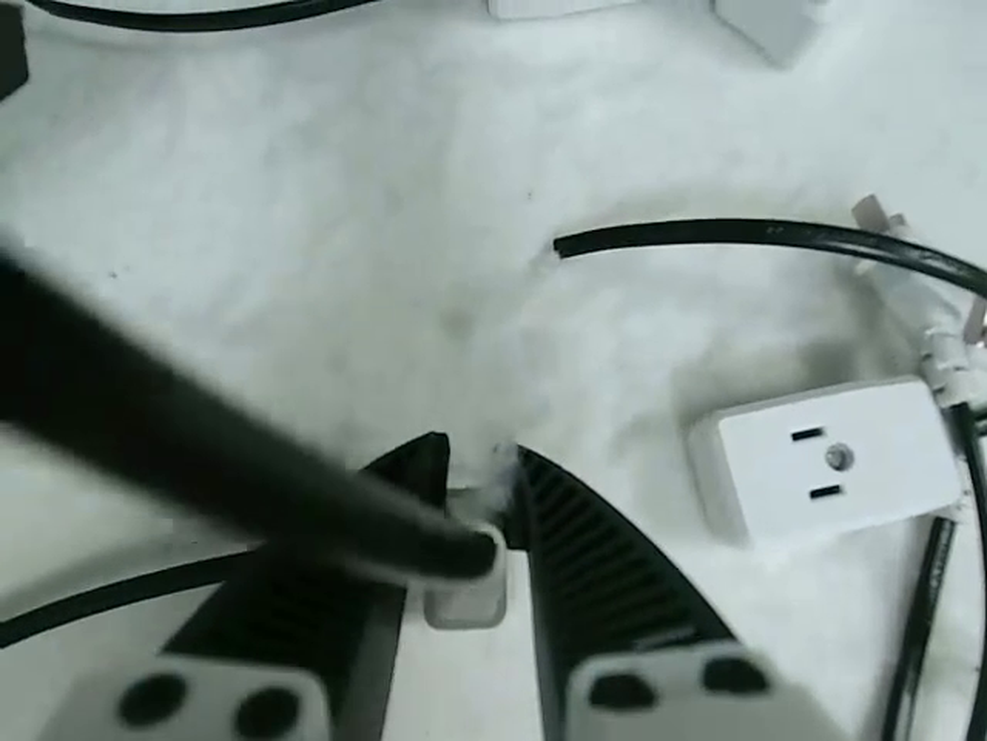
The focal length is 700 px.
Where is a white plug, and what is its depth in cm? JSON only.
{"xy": [821, 463], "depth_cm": 14.1}
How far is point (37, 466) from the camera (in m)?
0.17
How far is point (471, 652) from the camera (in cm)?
15.2
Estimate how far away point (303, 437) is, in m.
0.17
